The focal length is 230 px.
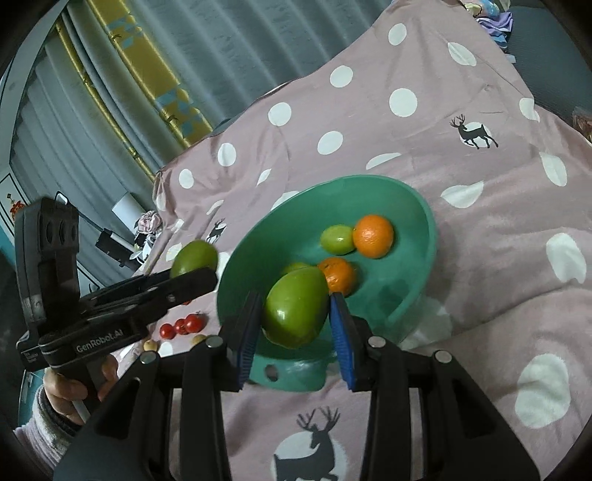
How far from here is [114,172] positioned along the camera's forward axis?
107.0 cm

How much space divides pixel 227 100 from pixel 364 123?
2.484 feet

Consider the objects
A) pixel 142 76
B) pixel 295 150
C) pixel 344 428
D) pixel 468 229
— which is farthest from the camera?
pixel 142 76

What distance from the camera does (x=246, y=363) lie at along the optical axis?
7.4 centimetres

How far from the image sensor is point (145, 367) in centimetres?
5.6

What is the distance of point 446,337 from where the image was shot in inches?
5.61

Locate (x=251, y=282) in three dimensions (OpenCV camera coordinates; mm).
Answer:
(-52, 46, 252)

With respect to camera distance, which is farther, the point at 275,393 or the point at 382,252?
the point at 382,252

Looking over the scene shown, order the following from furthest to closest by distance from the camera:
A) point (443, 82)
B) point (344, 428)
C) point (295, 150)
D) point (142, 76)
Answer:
point (142, 76)
point (295, 150)
point (443, 82)
point (344, 428)

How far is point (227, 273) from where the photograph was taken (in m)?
0.231

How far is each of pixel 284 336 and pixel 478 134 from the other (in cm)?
44.6

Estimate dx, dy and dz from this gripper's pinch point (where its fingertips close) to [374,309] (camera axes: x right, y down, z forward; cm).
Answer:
(7.1, 2.7, 6.8)

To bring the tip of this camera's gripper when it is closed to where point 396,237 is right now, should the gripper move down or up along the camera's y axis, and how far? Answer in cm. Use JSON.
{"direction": "up", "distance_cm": 4.2}

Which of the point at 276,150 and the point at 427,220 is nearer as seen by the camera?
the point at 427,220

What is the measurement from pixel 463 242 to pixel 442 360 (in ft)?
0.589

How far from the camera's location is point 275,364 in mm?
123

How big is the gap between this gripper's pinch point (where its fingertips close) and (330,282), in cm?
8.7

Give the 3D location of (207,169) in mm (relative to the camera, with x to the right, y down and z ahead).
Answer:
(-286, -233, 659)

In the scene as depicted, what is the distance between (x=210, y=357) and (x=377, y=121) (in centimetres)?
52.4

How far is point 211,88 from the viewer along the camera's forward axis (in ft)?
2.730

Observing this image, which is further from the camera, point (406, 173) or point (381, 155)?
point (381, 155)

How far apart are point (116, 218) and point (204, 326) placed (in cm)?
161.1

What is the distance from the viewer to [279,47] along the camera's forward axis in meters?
0.726

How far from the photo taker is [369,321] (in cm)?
19.2

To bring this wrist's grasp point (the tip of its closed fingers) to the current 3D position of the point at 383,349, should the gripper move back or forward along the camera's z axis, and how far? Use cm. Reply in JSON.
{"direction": "back", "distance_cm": 5.9}

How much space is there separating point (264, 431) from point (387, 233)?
22.3 cm

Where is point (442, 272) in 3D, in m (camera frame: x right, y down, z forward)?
(0.138, 0.029, 0.184)
